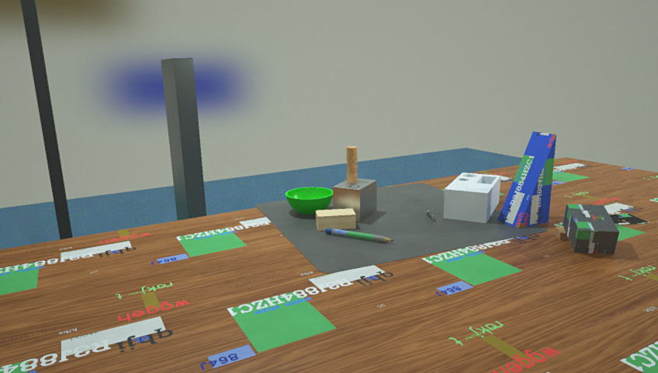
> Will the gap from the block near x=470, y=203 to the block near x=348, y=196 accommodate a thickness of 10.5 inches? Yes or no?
No.
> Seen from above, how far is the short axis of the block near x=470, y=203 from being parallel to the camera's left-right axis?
About 28°.
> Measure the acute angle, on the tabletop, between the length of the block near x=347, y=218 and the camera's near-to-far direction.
About 84°.
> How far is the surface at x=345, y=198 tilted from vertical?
About 0°.
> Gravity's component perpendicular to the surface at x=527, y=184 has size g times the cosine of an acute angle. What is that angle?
About 66°.
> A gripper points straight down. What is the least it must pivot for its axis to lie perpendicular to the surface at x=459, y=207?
About 90°.
